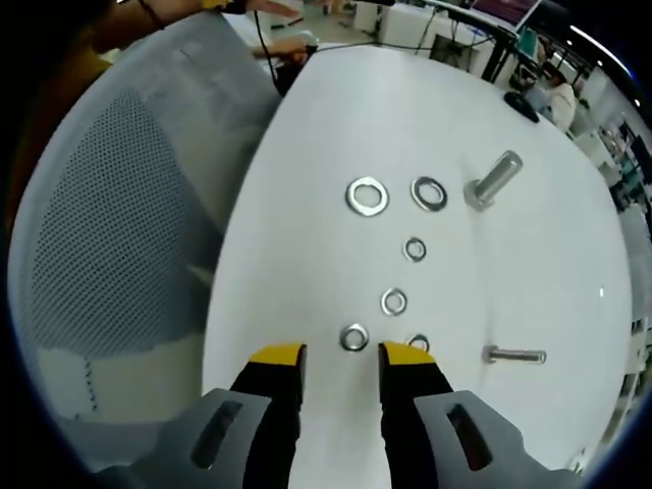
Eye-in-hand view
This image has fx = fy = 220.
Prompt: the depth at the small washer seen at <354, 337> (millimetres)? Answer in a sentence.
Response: The camera is separated from the small washer seen at <354, 337> by 135 millimetres.

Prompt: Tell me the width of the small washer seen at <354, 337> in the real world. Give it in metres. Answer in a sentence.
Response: The real-world width of the small washer seen at <354, 337> is close to 0.019 metres.

